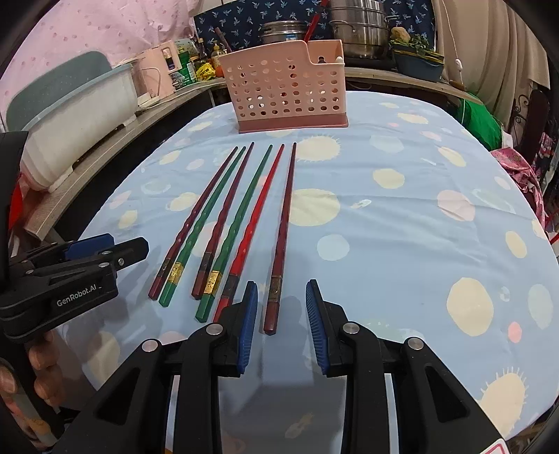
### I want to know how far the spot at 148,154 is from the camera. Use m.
0.611m

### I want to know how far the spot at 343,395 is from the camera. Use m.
0.094m

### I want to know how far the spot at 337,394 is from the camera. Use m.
0.095m

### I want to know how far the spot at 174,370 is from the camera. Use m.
0.062m

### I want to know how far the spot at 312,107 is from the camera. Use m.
0.288m

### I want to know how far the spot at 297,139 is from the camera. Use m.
0.285m

